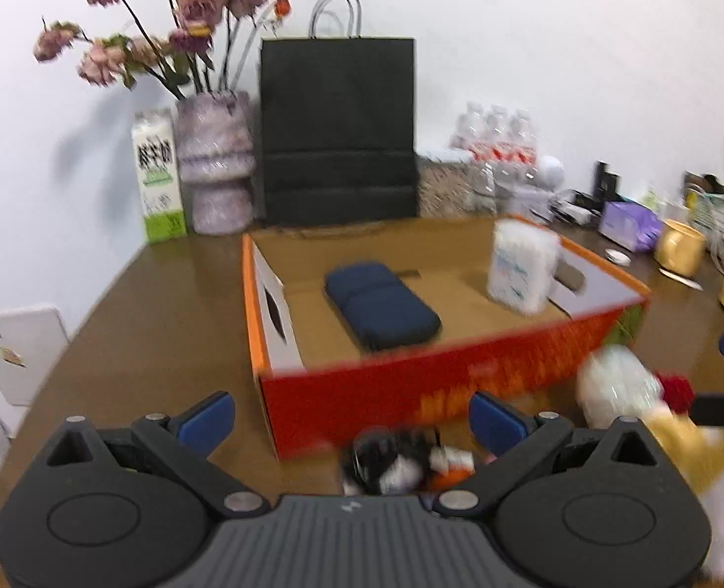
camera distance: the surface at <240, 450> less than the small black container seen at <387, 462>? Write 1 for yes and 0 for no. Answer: 0
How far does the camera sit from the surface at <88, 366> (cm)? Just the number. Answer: 27.8
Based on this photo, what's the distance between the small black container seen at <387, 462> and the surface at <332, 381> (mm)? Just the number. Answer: 55
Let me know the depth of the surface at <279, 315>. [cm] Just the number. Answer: 29.8
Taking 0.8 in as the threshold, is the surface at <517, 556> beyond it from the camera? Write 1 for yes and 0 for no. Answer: 1
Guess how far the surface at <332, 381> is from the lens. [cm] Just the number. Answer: 18.1
